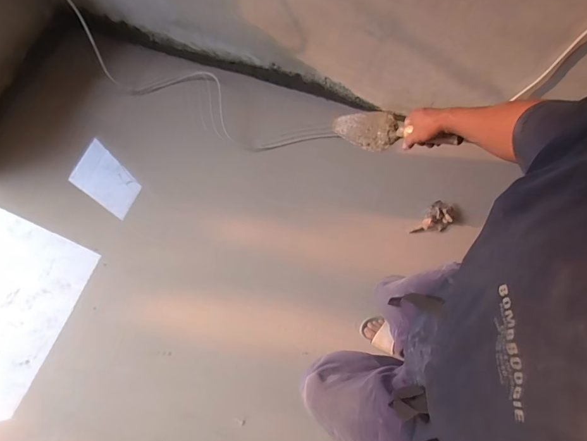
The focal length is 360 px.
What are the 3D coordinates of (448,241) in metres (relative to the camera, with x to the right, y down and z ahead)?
(0.605, 0.081, 1.365)

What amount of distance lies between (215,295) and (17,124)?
1.365 m

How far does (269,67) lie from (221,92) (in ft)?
0.799

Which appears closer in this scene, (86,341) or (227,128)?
(86,341)

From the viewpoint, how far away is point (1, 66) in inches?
61.68

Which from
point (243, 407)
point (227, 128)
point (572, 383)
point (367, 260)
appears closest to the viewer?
point (572, 383)

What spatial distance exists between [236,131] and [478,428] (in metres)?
1.428

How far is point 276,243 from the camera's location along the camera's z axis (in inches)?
55.03

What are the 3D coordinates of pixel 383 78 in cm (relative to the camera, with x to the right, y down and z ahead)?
(33.0, -51.8, 129.3)

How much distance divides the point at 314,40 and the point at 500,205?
3.994 ft

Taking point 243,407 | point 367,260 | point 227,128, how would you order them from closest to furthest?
point 243,407, point 367,260, point 227,128

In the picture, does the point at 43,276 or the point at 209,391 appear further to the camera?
the point at 43,276

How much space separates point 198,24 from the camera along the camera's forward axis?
1.502 m

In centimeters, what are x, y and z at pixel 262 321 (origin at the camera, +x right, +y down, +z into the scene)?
(-11.3, 37.7, 132.5)

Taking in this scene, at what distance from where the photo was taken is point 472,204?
1.406m

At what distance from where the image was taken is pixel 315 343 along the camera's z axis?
1.282 metres

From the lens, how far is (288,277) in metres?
1.368

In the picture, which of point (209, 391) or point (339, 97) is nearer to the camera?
point (209, 391)

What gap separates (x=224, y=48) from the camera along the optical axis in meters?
1.577

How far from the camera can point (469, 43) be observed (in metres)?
1.129

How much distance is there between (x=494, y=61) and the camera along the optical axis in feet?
3.774

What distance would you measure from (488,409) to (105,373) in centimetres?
136.2

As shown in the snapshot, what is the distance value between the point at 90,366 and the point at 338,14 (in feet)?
4.966
